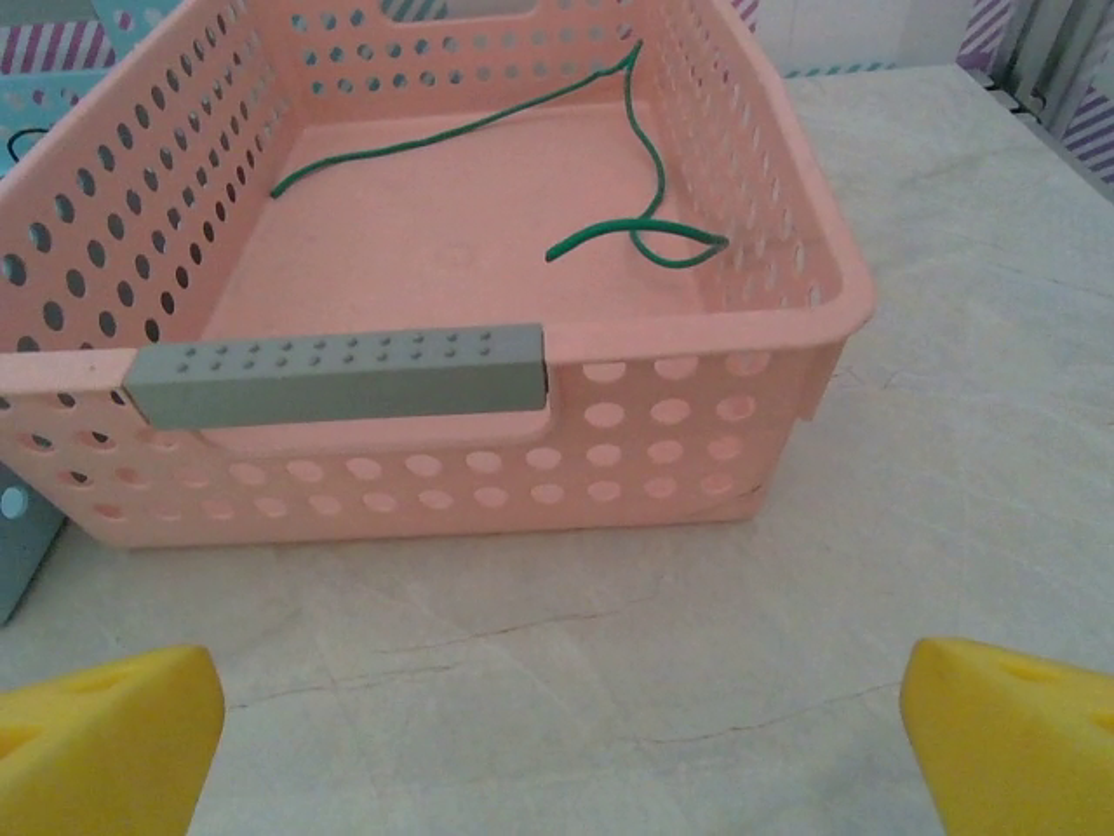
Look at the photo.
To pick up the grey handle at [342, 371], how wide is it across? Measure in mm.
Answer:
17 millimetres
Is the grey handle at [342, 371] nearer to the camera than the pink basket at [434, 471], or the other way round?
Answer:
the grey handle
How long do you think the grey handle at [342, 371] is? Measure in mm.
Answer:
79 millimetres
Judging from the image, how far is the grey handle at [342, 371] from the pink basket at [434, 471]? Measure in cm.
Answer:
4.2 centimetres
